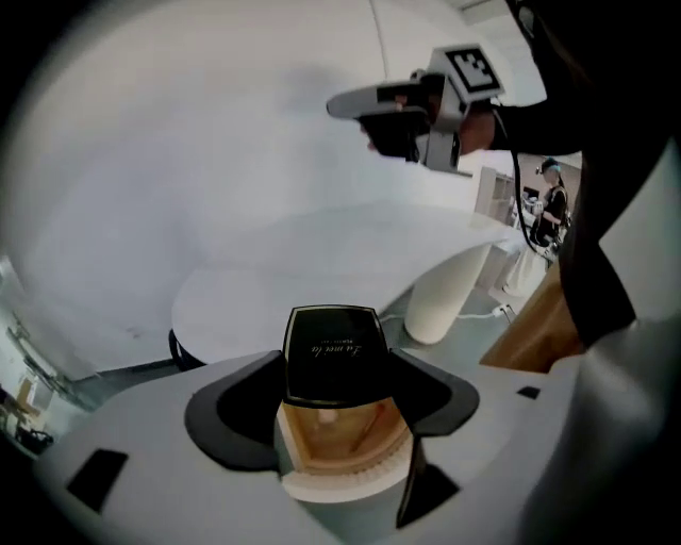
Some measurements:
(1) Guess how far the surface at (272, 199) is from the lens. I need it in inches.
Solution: 24 inches
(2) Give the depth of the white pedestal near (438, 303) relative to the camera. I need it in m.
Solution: 0.64 meters
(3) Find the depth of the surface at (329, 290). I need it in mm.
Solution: 265 millimeters
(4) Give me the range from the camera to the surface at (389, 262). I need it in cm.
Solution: 32 centimeters
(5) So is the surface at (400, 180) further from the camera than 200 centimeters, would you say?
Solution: nope
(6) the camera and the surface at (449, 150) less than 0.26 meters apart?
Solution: yep
